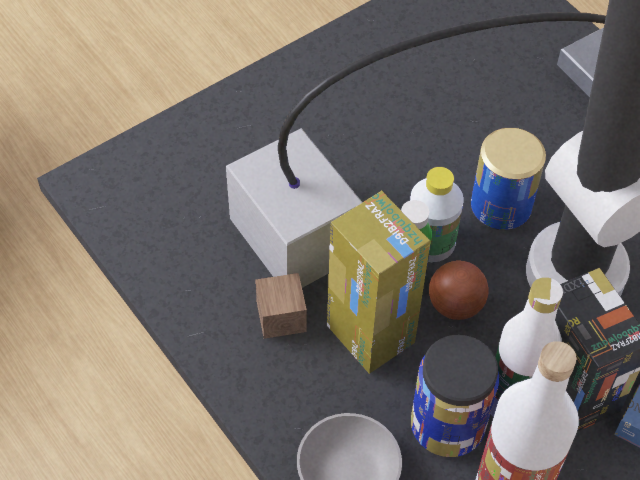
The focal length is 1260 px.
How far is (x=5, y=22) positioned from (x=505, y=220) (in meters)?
1.59

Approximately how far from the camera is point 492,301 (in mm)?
1450

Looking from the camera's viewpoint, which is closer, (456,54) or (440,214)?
(440,214)

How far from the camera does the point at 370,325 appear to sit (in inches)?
51.71

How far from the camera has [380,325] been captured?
131.6 centimetres

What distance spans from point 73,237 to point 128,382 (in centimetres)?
33.7

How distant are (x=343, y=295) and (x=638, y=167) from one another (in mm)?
330

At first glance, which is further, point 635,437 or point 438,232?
point 438,232

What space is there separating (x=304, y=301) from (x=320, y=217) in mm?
95

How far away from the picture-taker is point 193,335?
1.42 metres

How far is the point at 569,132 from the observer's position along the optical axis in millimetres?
1590

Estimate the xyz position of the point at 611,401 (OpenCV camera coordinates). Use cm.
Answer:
(30.8, 17.1, 133.0)

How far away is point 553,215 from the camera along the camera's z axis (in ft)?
4.98

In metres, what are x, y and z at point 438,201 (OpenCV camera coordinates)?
(0.132, -0.043, 1.398)

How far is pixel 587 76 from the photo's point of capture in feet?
5.26

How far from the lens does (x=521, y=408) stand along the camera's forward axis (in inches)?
44.45

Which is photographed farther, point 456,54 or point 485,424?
point 456,54

